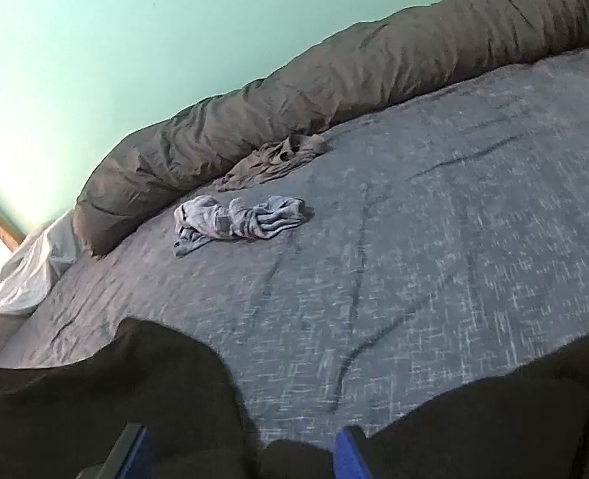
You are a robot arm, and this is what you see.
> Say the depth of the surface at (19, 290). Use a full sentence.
Along the camera's viewing axis, the surface at (19, 290) is 1.078 metres out.
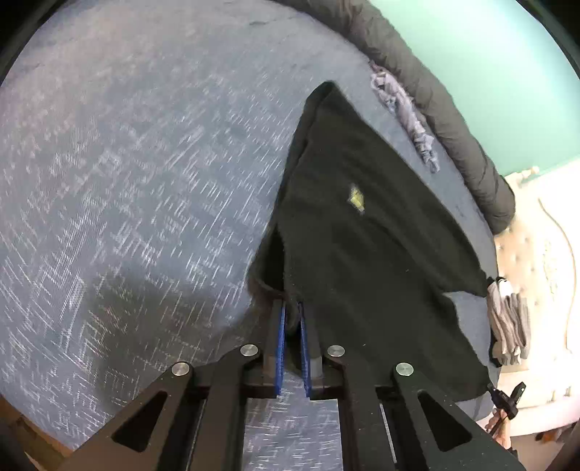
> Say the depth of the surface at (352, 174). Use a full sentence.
Along the camera's viewing axis, the surface at (352, 174) is 0.248 metres out.
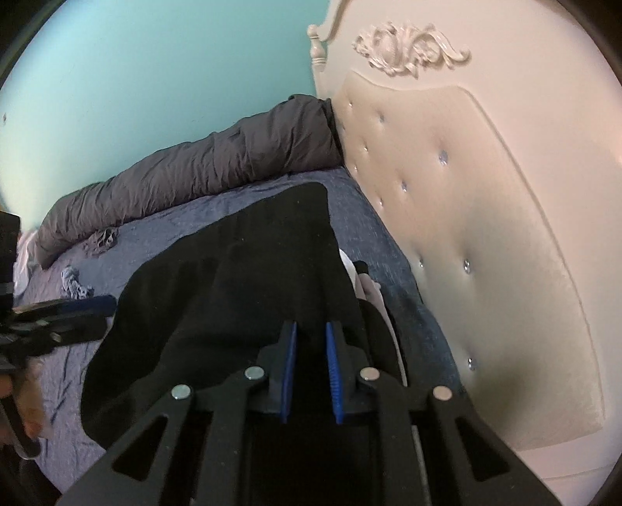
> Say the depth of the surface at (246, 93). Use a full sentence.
Along the camera's viewing axis, the surface at (246, 93) is 0.764 metres out.
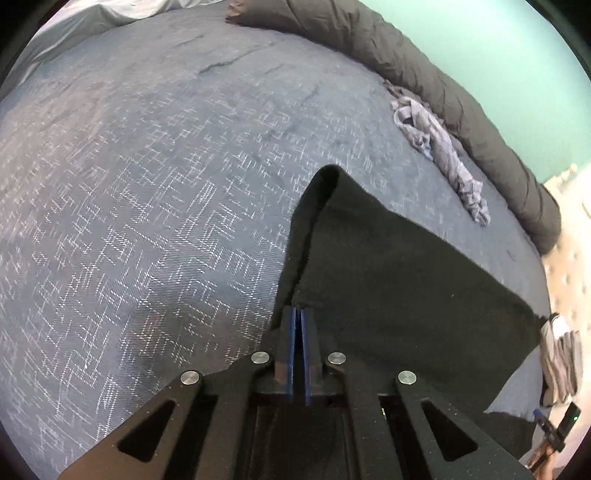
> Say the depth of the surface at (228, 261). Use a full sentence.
Along the camera's viewing axis, the surface at (228, 261) is 0.137 metres out.
